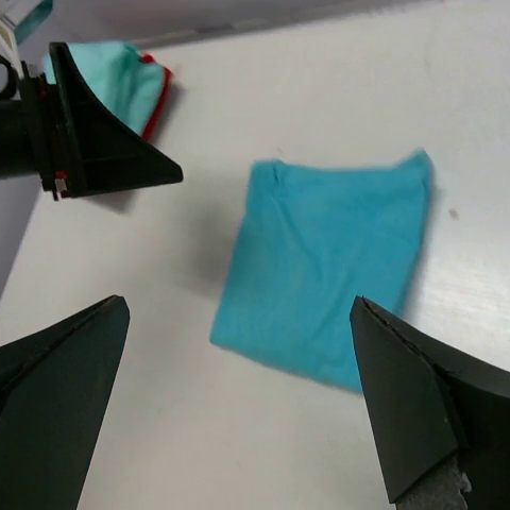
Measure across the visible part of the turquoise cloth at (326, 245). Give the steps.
Physical span ≈ 19.7 cm
Edge pixels: (295, 373), (345, 171)
Span in pixels = √((345 - 295)² + (373 - 171)²) = 208 px
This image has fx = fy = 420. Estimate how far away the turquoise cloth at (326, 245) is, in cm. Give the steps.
Distance from the camera = focal length · physical span / span in pixels = 420 · 19.7 / 208 = 39.8 cm
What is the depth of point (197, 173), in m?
0.552
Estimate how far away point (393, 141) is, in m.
0.408
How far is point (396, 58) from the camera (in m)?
0.430
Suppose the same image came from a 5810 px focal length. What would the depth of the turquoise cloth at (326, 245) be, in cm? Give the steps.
Distance from the camera = focal length · physical span / span in pixels = 5810 · 19.7 / 208 = 550.3 cm
